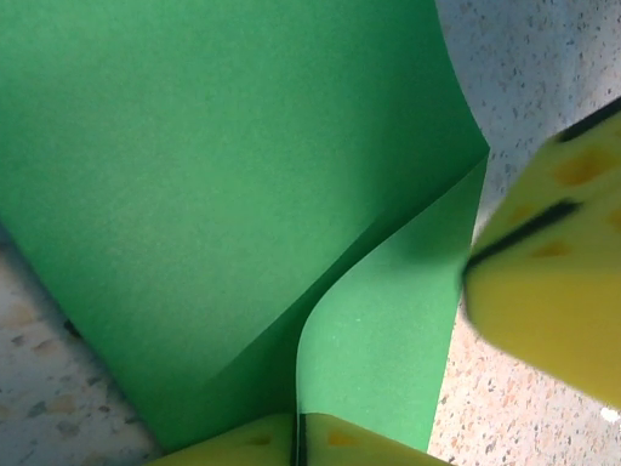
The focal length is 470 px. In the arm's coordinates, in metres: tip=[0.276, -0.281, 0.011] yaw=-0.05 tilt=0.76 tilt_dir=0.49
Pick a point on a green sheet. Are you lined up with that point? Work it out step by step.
Green sheet: pixel (191, 143)
Where the gripper would land if it went straight down: (291, 433)
Offset right in the picture ≈ -0.022 m
Offset up in the picture ≈ 0.055 m
Picture right, in the arm's axes = (cos(yaw), sin(yaw)) = (cos(-0.05), sin(-0.05)) = (0.999, -0.050)
Picture up, in the arm's axes = (-sin(yaw), cos(yaw)) = (0.050, 0.999)
Move = offset right * picture right + offset up * picture up = -0.022 * (0.999, -0.050) + 0.055 * (0.050, 0.999) = (-0.019, 0.056) m
New position = tip + move = (0.276, -0.281) + (-0.019, 0.056) = (0.257, -0.225) m
Length of the move = sqrt((-0.019)^2 + 0.056^2) = 0.059 m
Lined up (within 0.02 m)? 0.059 >= 0.02, so no
